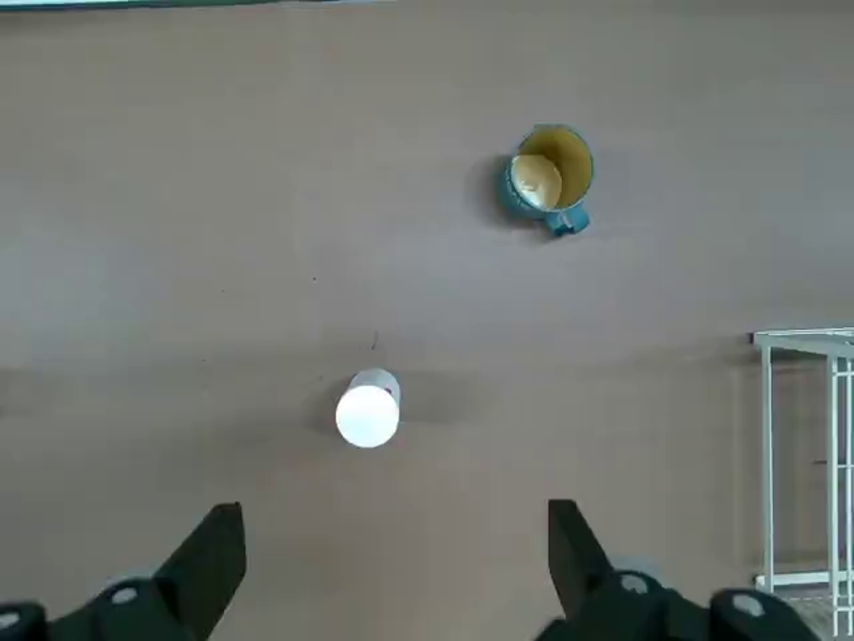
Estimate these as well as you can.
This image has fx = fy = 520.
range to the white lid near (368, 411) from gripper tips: 12.6 inches
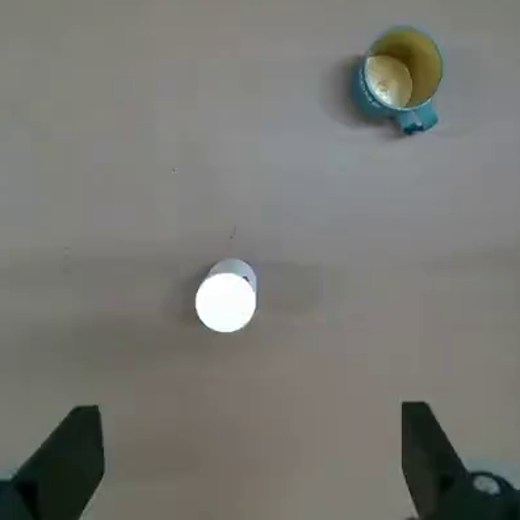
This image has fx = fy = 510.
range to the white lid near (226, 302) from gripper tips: 13.4 inches
